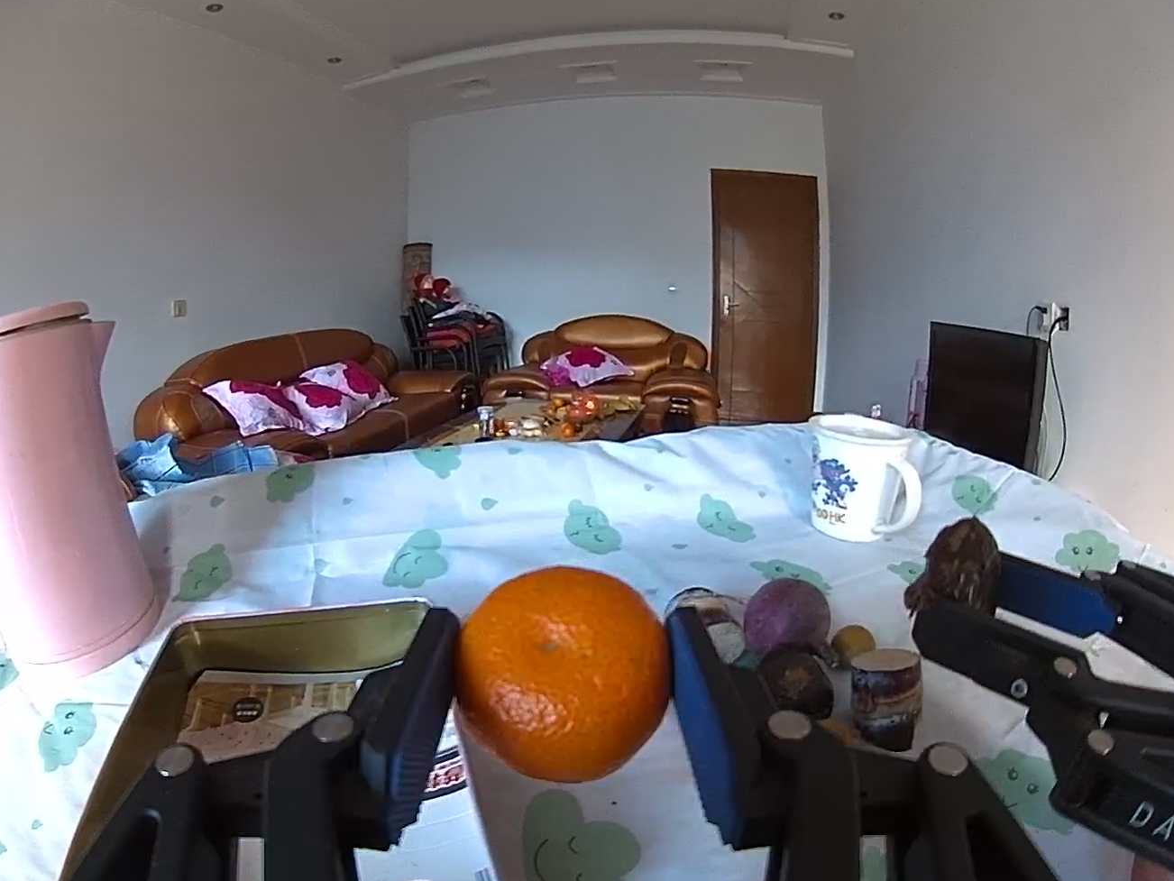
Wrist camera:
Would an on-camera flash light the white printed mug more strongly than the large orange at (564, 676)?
no
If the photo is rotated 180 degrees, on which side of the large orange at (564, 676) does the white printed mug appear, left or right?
left
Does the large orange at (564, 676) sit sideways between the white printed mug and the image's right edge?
no
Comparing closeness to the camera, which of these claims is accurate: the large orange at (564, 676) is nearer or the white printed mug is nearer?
the large orange is nearer
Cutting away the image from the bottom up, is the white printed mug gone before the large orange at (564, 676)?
no
